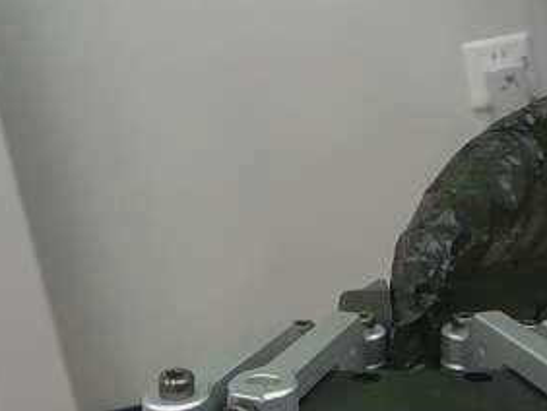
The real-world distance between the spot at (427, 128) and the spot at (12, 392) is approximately fifty-five centimetres.
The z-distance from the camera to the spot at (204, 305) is ninety-nine centimetres.
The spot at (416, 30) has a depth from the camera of ninety centimetres.
